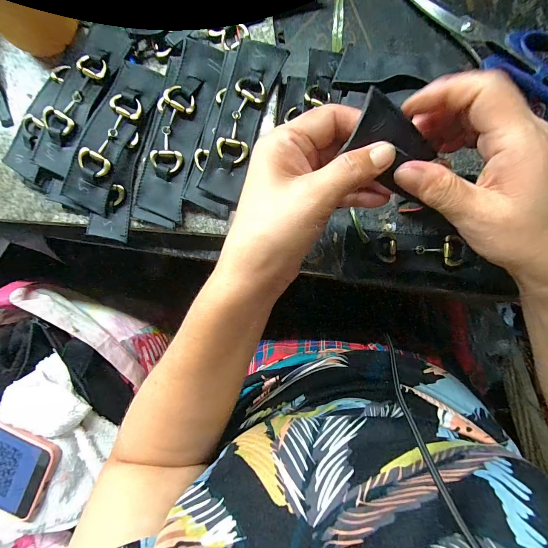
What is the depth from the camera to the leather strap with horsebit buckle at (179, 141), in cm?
24.3
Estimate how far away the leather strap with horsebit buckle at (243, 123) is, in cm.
24.0
